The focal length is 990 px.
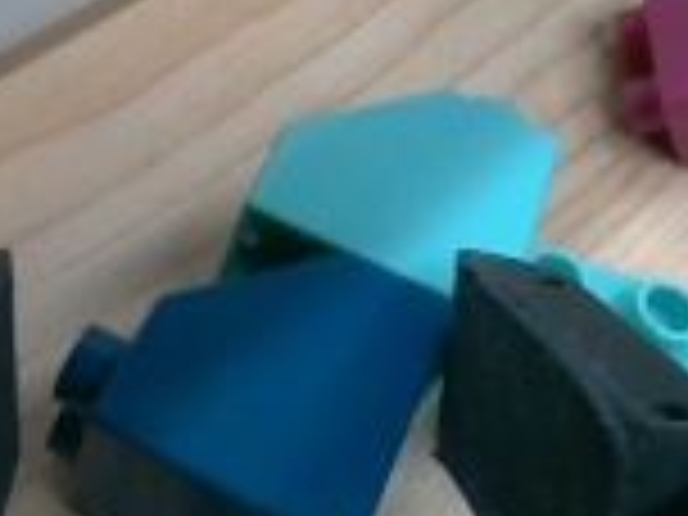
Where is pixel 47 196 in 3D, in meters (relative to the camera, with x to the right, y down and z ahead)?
(-0.043, -0.009, 0.137)

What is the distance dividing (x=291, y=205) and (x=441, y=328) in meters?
0.025

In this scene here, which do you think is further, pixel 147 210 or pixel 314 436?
pixel 147 210

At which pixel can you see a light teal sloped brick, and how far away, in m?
(409, 187), 0.117 m

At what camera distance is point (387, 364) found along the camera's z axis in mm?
94

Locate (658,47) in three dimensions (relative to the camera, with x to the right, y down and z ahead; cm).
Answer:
(4.9, -3.4, 17.1)

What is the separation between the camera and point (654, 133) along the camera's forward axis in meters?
0.180

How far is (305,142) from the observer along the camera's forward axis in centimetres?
11.7

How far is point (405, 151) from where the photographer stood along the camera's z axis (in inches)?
4.73

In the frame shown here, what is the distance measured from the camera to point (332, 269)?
0.348ft

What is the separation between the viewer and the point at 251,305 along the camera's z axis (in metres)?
0.103

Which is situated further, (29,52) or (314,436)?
(29,52)

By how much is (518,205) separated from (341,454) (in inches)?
1.56

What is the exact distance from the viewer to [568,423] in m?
0.078

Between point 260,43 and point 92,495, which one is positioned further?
point 260,43

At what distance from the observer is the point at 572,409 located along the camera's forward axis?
7.8 cm

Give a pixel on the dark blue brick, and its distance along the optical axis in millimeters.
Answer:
(264, 414), 97 millimeters

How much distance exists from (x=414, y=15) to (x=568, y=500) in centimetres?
11.7

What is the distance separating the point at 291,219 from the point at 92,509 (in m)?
0.042
